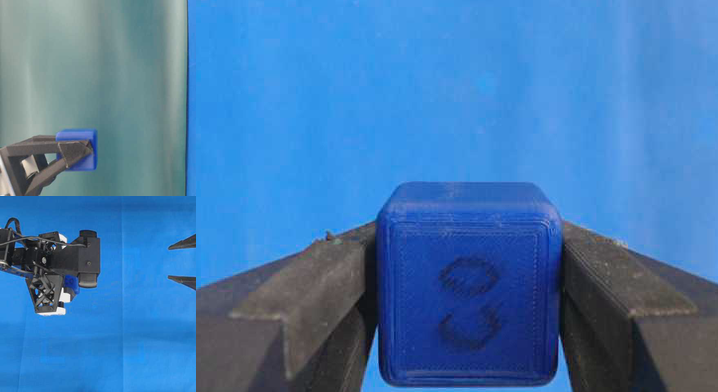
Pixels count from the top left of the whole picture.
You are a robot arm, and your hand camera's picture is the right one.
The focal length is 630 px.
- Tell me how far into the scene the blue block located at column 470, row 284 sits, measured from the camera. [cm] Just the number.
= 13.3
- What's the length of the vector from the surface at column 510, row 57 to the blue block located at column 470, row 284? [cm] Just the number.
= 26.2
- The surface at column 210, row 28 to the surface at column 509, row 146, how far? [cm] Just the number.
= 18.8
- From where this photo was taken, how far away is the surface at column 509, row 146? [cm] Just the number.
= 37.9
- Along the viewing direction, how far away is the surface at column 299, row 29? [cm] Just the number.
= 36.8
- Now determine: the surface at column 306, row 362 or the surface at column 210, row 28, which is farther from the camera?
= surface at column 210, row 28
